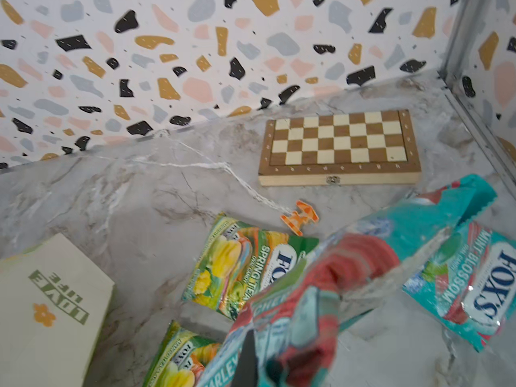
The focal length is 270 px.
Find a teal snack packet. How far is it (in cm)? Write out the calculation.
Position in the image: (475, 282)
Edge pixels: (440, 320), (511, 239)
Size in the image = sqrt((511 - 440)^2 + (320 - 239)^2) = 108 px
True size: about 11.8 cm
Distance = focal length * true size / size in the image = 270 * 11.8 / 108 = 29.5 cm
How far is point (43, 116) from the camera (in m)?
0.588
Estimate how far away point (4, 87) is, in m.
0.532
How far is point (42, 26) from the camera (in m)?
0.454
